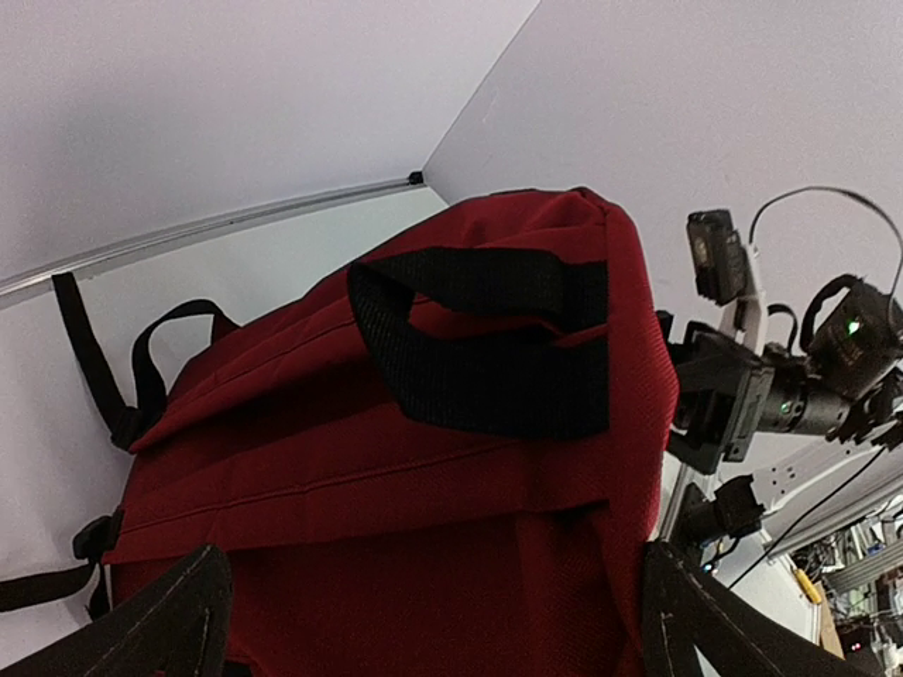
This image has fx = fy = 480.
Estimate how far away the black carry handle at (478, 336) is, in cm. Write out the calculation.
Actual size ≈ 5.2 cm
Edges: (477, 432), (480, 248)
Size in the image = √((480 − 477)² + (432 − 248)²) = 184 px
Depth = focal length × actual size ÷ size in the image = 480 × 5.2 ÷ 184 = 13.6 cm
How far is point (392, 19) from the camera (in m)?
0.52
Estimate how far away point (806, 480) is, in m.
0.48
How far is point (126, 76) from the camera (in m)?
0.33
